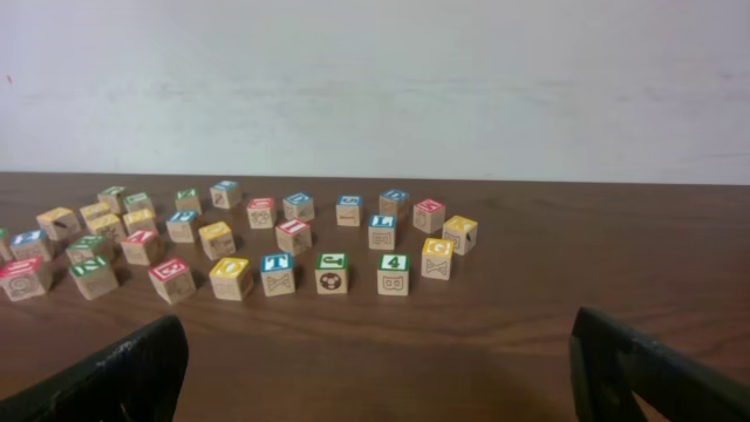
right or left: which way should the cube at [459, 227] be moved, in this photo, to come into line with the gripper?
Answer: left
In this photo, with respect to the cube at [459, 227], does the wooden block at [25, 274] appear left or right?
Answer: left
